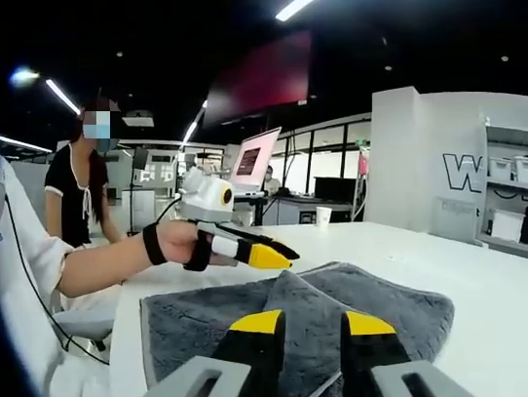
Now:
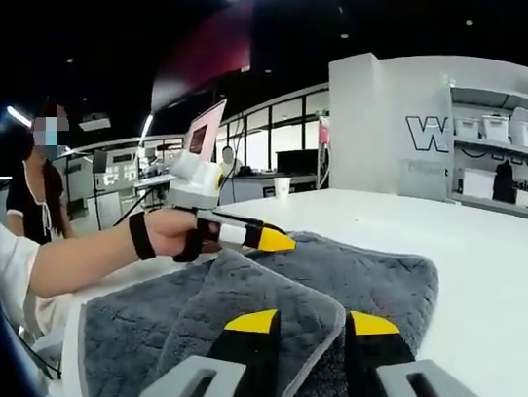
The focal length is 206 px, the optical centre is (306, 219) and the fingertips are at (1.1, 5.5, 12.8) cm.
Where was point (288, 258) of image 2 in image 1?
[335, 285]
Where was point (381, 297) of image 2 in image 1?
[407, 323]
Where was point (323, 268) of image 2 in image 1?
[363, 297]
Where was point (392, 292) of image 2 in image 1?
[416, 320]
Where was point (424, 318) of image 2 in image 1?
[439, 342]
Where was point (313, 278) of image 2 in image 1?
[354, 303]
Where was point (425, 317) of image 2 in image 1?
[439, 341]
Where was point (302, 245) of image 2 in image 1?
[346, 275]
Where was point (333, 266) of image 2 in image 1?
[372, 296]
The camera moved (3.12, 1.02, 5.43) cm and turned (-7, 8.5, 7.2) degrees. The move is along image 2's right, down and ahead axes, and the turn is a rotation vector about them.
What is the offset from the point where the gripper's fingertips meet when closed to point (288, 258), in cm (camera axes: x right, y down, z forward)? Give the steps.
Same point in image 1: (335, 285)
Lens distortion: too large to triangulate
Estimated depth ≈ 25.5 cm
Right of the camera = (x − centre x) × depth ÷ focal length = (288 − 306) × 25.5 ÷ 206 = -2.2 cm
Down from the camera = (y − centre y) × depth ÷ focal length = (258 − 219) × 25.5 ÷ 206 = 4.8 cm
From the fingertips = (right, down, depth) − fingertips = (-2.2, 4.8, 25.5) − (1.1, 5.5, 12.8) = (-3.3, -0.7, 12.7) cm
Between the fingers? no
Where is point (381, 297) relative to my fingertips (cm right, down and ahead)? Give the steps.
Same point in image 1: (407, 323)
Lens distortion: too large to triangulate
Estimated depth ≈ 17.2 cm
Right of the camera ≈ 6.9 cm
Down from the camera ≈ 7.2 cm
From the fingertips = (right, down, depth) − fingertips = (6.9, 7.2, 17.2) − (1.1, 5.5, 12.8) = (5.8, 1.7, 4.4) cm
Between the fingers? no
